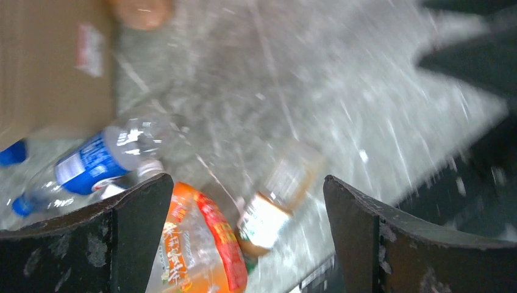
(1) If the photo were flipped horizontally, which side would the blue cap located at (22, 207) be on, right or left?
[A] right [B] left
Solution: A
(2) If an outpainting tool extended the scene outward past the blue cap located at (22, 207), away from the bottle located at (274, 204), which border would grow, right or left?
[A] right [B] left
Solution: B
